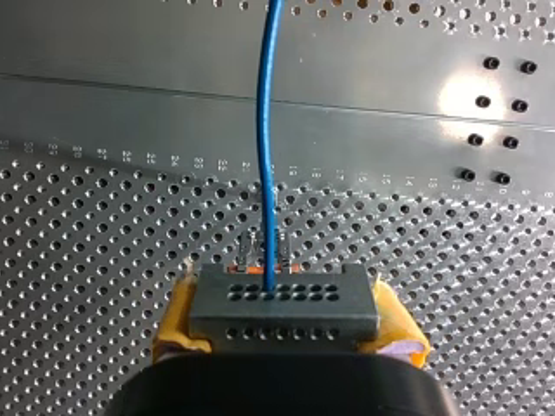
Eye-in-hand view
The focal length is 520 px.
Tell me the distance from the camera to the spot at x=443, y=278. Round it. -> The camera is separated from the spot at x=443, y=278 by 19in.
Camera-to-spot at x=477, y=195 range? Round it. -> In camera coordinates, the spot at x=477, y=195 has a depth of 18in.
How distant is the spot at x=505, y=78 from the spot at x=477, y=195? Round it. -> The distance of the spot at x=477, y=195 from the spot at x=505, y=78 is about 4in.
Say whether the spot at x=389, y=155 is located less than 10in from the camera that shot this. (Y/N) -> N
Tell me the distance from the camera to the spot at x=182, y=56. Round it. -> The distance between the lens and the spot at x=182, y=56 is 16in.
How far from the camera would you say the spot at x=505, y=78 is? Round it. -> The picture puts the spot at x=505, y=78 at a depth of 17in.
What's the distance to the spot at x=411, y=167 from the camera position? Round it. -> The distance from the camera to the spot at x=411, y=167 comes out to 17in.
